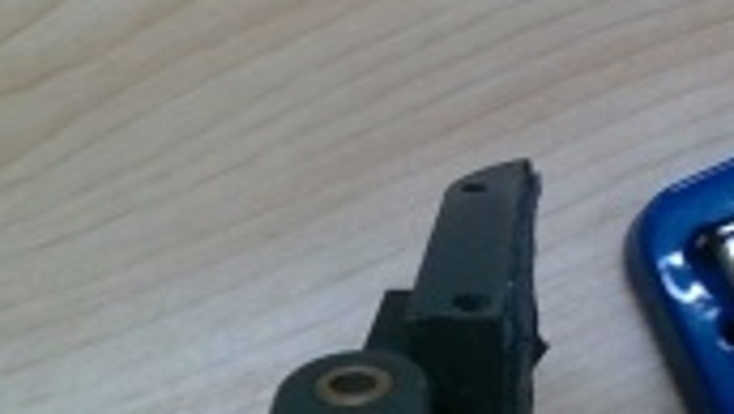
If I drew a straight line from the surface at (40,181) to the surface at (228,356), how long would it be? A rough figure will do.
Roughly 0.05 metres

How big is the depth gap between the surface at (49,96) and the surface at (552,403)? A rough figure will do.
Roughly 0.04 metres

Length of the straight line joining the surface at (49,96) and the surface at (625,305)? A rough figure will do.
Roughly 0.10 metres

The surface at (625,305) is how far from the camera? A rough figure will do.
Roughly 0.13 metres

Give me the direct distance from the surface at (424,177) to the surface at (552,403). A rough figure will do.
Roughly 0.04 metres

